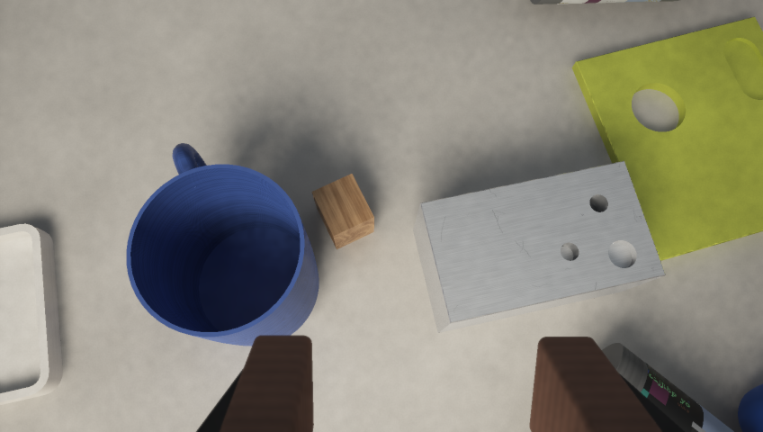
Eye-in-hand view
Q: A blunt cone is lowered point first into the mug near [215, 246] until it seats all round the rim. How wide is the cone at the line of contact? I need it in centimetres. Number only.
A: 7.3
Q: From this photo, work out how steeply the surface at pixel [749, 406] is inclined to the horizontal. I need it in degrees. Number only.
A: 81
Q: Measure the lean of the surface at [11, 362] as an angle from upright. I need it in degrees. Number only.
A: 90
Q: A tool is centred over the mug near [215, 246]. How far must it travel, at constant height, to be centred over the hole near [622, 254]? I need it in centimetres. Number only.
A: 19.7
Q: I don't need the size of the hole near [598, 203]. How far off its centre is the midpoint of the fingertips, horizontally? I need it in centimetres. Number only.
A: 14.3
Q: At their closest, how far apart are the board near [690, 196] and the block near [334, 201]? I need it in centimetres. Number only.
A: 16.0
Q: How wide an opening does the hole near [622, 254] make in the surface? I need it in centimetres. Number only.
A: 1.5
